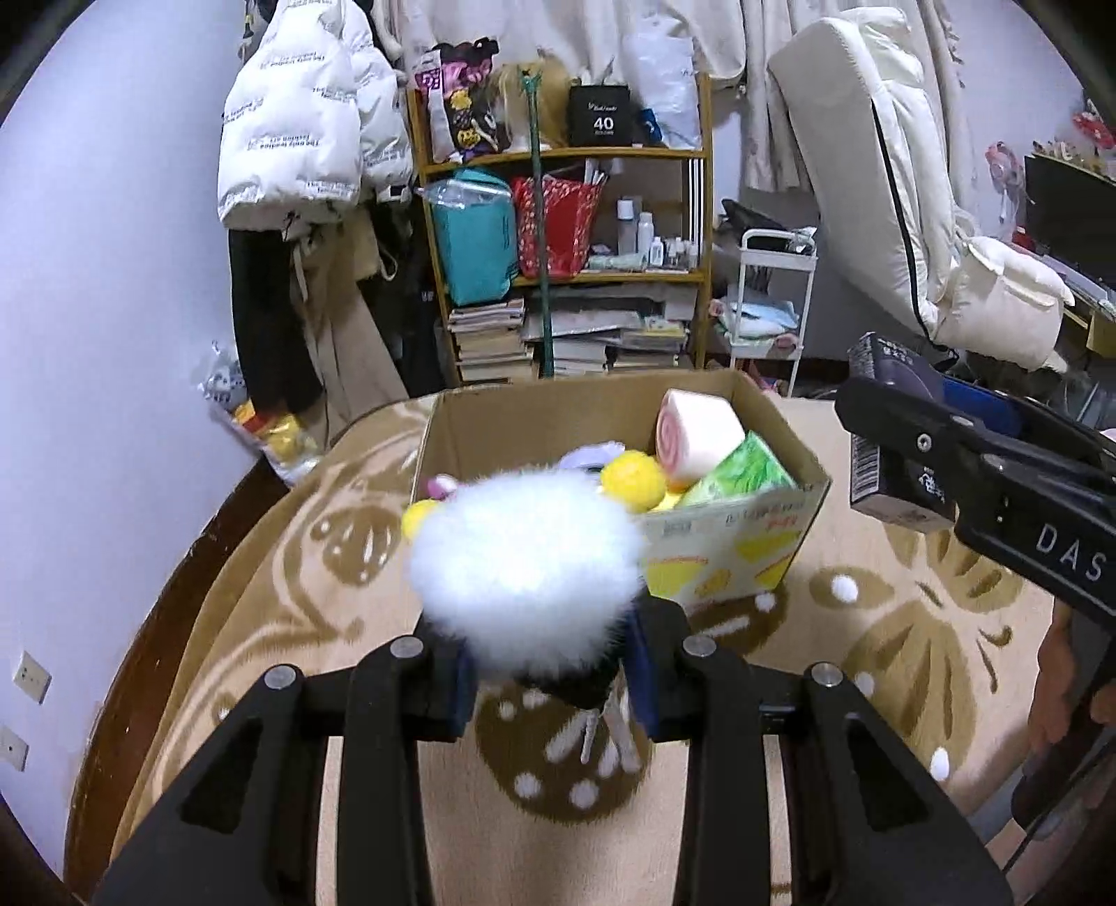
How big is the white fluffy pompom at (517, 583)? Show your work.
Real span ≈ 3.9 cm
Edge pixels: (465, 640), (600, 493)
Span in the image = √((600 - 465)² + (640 - 493)²) = 200 px
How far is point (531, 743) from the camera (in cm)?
21.8
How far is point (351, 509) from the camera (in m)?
0.404
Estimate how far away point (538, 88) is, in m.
0.734
